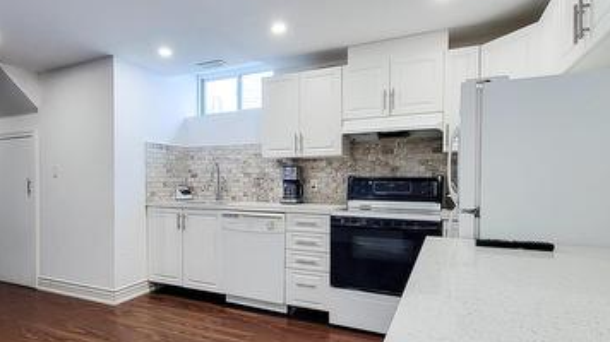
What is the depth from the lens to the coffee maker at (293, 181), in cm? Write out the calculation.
Edge pixels: (292, 163), (292, 203)
Physical span parallel to the image plane ≈ 38.8 cm
Span in pixels = 203 - 163 = 40 px
Focal length ≈ 390 px
Depth = focal length · physical span / span in pixels = 390 · 38.8 / 40 = 378.3 cm
